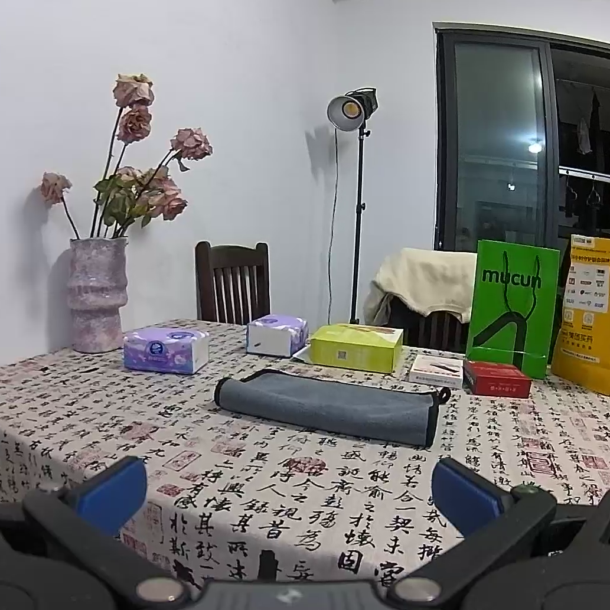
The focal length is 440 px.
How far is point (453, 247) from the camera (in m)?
2.29
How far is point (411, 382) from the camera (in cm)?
77.7
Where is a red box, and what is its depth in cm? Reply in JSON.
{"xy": [501, 380], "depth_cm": 70.9}
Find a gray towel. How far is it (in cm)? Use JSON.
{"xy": [333, 407], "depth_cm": 55.8}
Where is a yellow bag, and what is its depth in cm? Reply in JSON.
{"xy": [599, 345], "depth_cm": 72.9}
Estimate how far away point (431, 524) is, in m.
0.36
